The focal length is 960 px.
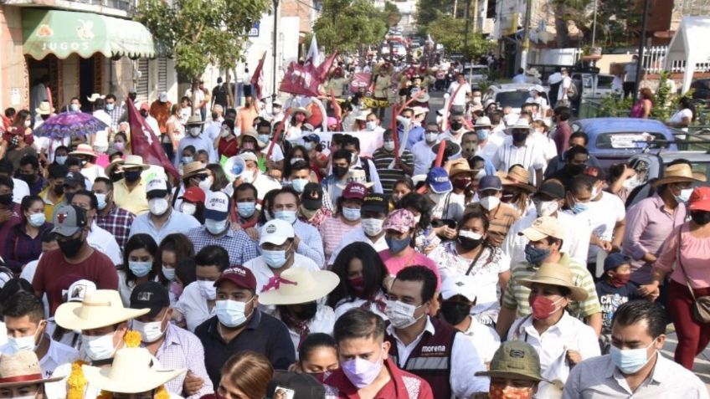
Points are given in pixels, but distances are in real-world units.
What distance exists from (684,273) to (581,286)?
1.55m

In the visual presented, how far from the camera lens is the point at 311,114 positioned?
16078 mm

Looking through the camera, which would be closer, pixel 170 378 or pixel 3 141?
pixel 170 378

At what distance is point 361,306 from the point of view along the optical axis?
18.7 ft

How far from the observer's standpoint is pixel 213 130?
14.2 meters

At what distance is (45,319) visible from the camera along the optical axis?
5.45 meters

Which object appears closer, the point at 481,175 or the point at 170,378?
the point at 170,378

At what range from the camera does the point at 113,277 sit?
6.38 meters

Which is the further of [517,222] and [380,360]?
[517,222]

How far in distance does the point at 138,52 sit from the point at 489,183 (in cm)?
1710

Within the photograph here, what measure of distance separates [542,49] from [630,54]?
339 inches

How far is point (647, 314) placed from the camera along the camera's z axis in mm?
4445

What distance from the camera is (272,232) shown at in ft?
20.8

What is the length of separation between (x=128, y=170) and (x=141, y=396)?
5345 mm

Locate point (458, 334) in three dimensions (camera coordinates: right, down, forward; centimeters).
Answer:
(52, 68, 481)

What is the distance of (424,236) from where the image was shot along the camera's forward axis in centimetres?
789

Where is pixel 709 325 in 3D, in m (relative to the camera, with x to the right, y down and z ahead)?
(2.56, 0.91, 6.91)

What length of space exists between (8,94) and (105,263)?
574 inches

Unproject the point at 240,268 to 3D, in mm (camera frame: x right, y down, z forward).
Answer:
(-645, 387, 5406)

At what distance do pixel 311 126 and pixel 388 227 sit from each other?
9397 mm

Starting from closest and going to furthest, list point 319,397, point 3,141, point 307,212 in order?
point 319,397, point 307,212, point 3,141

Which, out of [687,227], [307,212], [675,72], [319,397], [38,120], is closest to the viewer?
[319,397]

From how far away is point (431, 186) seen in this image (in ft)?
29.8
